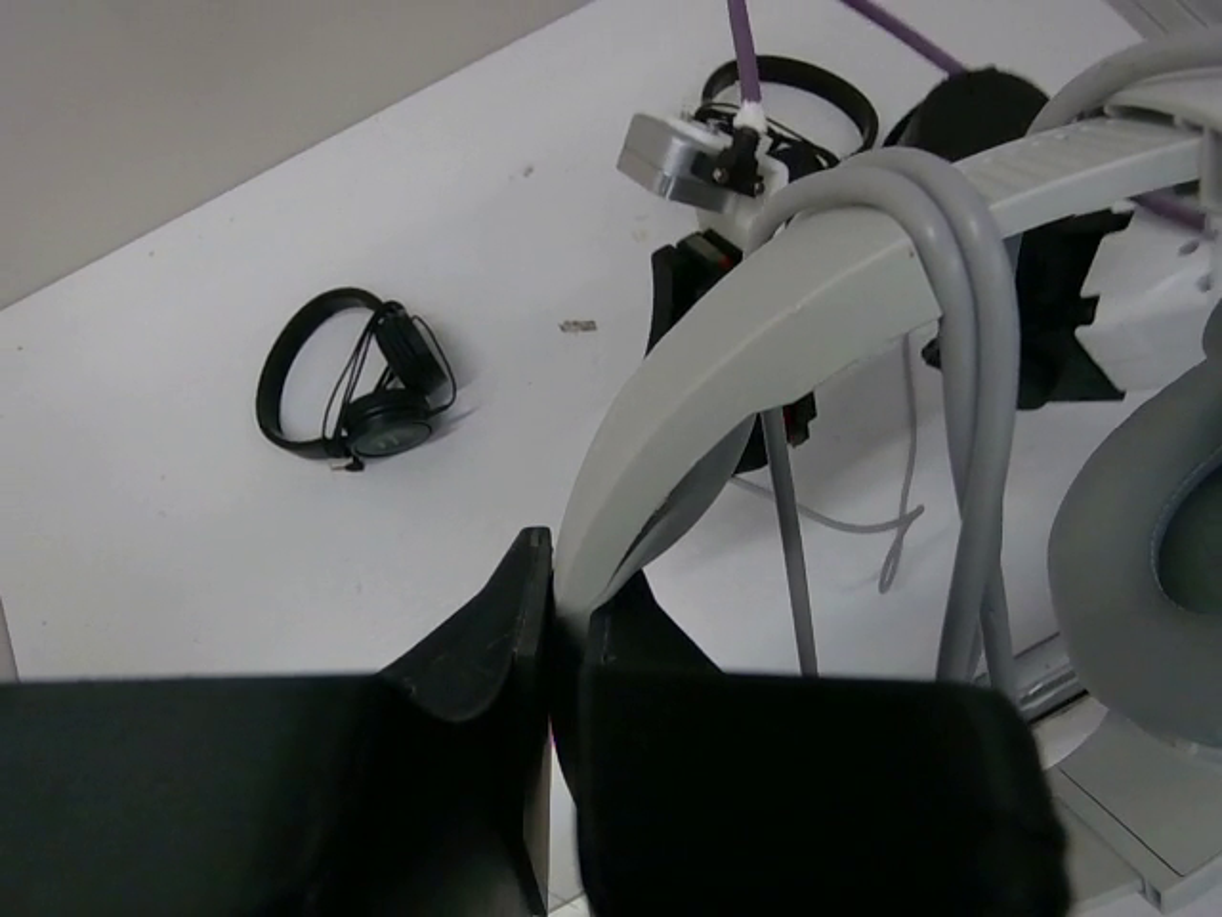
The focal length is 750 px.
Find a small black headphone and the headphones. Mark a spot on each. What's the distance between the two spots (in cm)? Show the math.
Small black headphone: at (388, 421), depth ~ 57.4 cm
Headphones: at (804, 157), depth ~ 58.5 cm
Difference across the image ~ 38.3 cm
Depth difference = 58.5 - 57.4 = 1.1 cm
Total distance = sqrt(difference across the image**2 + depth difference**2) = sqrt(38.3**2 + 1.1**2) = 38.3 cm
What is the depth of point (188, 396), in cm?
66.6
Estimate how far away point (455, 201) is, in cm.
68.9
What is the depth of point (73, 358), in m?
0.694
